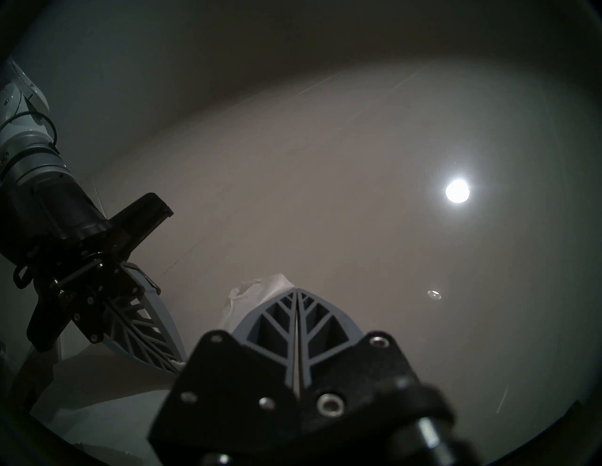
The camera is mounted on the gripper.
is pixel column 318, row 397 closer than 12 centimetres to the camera yes
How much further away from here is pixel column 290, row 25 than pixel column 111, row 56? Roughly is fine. 38 centimetres
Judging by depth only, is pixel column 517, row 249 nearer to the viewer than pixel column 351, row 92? yes
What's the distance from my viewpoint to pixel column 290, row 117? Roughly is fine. 49 centimetres
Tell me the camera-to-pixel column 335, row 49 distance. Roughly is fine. 113 centimetres
